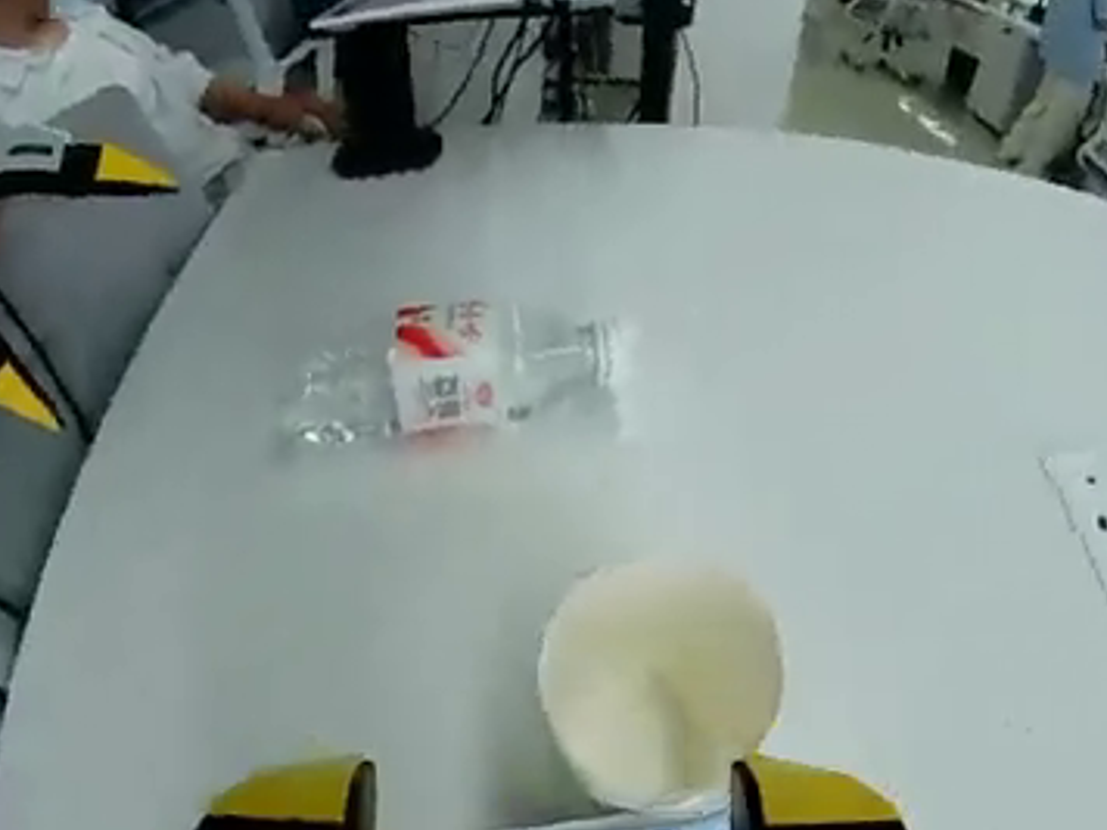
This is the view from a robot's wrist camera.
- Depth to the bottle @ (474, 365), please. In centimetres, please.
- Estimated at 28.7 centimetres.
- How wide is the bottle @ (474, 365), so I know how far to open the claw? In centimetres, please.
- That'd be about 5.7 centimetres.
